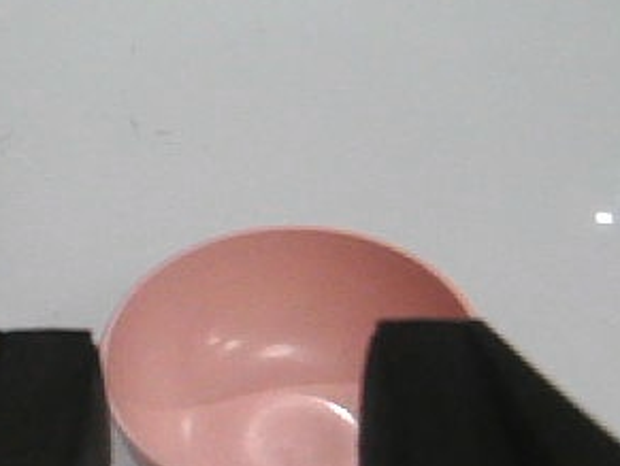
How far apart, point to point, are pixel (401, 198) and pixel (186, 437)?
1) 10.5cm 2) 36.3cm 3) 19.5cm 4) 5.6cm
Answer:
3
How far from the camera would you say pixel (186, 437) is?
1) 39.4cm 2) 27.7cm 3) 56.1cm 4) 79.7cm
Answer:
1
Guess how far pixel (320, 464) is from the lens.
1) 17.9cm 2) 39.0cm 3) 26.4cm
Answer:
2
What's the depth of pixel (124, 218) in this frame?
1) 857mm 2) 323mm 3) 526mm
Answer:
3
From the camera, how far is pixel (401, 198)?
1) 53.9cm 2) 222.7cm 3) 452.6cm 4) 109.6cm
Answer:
1
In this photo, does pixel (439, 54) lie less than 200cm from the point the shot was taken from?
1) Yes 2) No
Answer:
1
